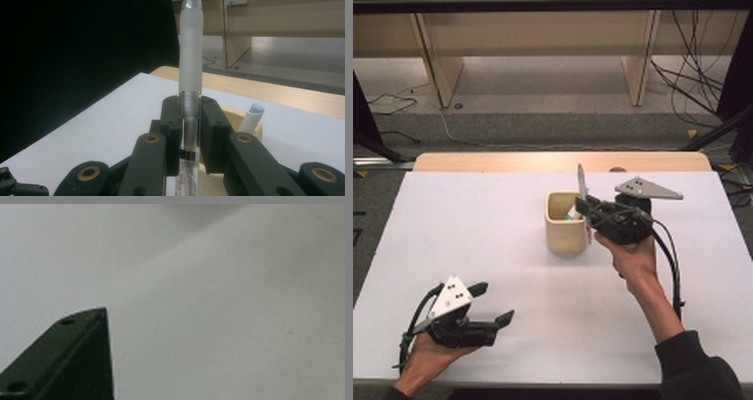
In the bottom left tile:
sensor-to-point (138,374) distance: 17.5 cm
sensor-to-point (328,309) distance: 19.3 cm
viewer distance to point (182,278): 21.2 cm
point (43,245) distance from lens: 23.4 cm
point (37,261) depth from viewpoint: 22.5 cm
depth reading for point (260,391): 16.6 cm
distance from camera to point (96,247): 23.1 cm
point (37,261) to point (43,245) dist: 1.3 cm
